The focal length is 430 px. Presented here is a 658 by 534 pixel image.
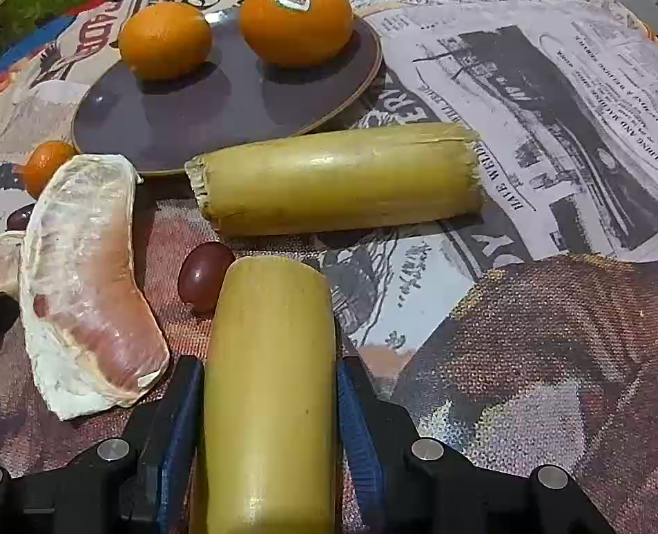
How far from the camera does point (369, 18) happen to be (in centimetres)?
26.0

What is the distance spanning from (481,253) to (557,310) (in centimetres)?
3.6

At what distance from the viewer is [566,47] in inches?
9.33

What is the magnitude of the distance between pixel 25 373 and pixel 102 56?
280 mm

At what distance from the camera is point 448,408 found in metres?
0.12

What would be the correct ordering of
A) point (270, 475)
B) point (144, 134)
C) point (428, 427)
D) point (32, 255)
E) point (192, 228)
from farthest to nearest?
1. point (144, 134)
2. point (192, 228)
3. point (32, 255)
4. point (428, 427)
5. point (270, 475)

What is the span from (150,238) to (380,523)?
15.1 cm

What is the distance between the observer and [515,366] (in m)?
0.13

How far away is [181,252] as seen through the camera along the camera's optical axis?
167 mm

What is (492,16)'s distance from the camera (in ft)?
0.84

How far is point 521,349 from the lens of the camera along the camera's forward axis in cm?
13.1

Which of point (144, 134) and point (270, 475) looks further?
point (144, 134)

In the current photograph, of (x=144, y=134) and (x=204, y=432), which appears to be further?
(x=144, y=134)

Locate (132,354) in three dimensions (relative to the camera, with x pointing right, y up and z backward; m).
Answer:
(-0.066, -0.030, -0.133)

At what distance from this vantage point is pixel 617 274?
151mm

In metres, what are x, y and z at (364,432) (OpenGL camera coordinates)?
(0.008, -0.035, -0.086)

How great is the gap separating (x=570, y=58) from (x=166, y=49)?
267mm

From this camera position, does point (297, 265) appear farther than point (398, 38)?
No

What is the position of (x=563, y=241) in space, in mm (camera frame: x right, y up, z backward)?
(96, 10, -154)

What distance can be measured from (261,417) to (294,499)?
0.02 meters

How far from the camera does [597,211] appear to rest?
16.7 cm

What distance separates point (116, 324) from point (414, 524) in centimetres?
11.8

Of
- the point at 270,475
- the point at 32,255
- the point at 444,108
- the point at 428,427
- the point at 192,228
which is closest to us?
the point at 270,475
